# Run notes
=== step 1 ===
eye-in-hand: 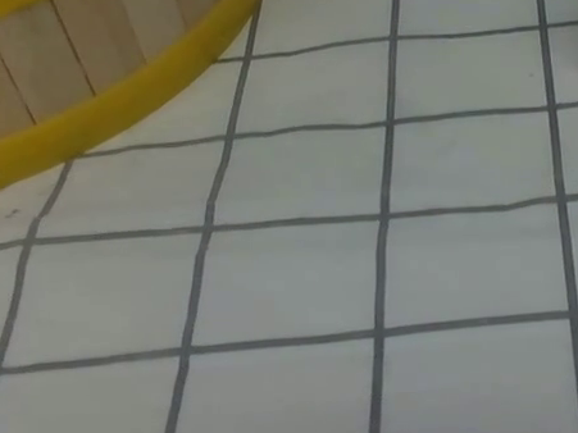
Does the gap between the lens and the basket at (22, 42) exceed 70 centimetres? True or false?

False.

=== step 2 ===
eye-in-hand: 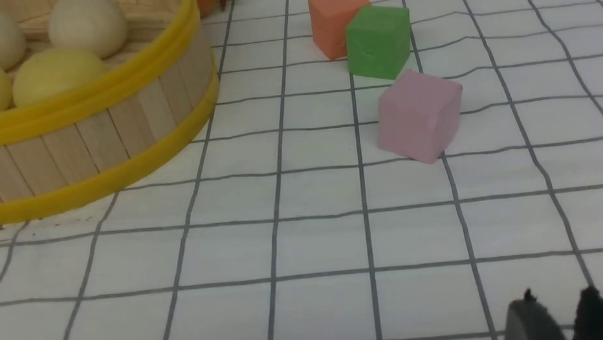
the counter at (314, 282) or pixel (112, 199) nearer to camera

counter at (314, 282)

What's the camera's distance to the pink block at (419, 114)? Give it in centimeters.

31.3

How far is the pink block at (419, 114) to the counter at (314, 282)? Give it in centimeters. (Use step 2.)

10.6

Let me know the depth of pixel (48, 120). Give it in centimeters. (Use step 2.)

31.0

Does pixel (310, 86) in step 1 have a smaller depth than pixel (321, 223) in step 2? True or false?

False.

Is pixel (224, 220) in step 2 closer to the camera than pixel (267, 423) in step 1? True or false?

False.

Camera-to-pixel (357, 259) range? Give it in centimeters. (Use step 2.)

28.5

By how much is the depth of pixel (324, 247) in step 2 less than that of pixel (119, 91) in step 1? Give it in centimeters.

6.6

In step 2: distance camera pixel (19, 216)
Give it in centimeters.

34.2

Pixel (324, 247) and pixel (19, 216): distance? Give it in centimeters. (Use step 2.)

17.9

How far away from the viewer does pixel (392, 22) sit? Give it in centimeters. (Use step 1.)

38.0

